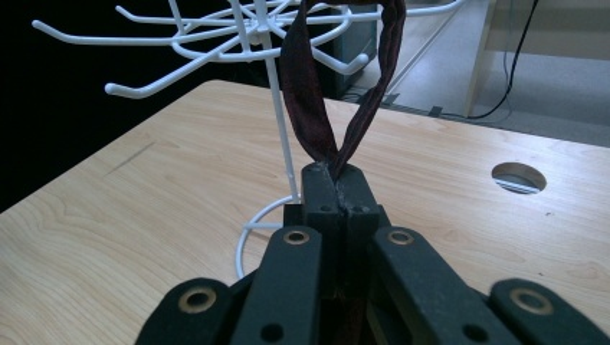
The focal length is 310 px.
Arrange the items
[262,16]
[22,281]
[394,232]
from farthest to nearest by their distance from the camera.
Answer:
1. [22,281]
2. [262,16]
3. [394,232]

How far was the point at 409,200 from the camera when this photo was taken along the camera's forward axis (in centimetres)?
33.0

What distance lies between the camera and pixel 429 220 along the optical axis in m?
0.31

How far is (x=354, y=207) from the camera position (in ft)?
0.27

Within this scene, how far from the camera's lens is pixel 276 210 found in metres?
0.34

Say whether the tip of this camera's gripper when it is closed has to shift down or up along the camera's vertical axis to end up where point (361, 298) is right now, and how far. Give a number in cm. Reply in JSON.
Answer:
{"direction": "down", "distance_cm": 2.8}

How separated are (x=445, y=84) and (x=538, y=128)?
53.6cm

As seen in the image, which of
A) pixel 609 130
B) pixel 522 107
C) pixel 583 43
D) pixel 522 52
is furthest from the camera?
pixel 522 107

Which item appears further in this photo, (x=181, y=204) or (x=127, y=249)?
(x=181, y=204)

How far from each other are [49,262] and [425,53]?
220.7 cm

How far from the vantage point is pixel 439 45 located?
6.953ft

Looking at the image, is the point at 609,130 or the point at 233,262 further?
the point at 609,130

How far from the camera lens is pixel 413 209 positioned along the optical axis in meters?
0.32

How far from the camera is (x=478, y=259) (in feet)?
0.88

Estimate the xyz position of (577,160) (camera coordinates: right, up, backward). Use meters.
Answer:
(0.296, 0.013, -0.336)

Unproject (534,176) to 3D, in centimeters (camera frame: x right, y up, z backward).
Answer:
(25.0, -0.4, -33.8)

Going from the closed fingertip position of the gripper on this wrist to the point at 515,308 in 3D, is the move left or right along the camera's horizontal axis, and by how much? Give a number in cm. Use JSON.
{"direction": "right", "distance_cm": 2.8}

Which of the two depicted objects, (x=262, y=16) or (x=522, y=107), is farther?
(x=522, y=107)

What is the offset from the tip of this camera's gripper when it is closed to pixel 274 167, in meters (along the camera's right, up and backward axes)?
(-0.048, 0.013, -0.289)

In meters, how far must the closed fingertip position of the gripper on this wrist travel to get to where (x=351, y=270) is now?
0.04

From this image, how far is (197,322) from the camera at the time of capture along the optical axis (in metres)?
0.05

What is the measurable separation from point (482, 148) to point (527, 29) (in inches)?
42.10

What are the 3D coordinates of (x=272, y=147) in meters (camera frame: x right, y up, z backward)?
(-0.044, 0.034, -0.434)

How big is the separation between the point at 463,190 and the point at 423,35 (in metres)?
2.30

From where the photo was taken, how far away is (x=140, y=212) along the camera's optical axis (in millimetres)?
374

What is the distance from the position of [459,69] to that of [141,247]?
1.97 meters

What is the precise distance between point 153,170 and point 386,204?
316 mm
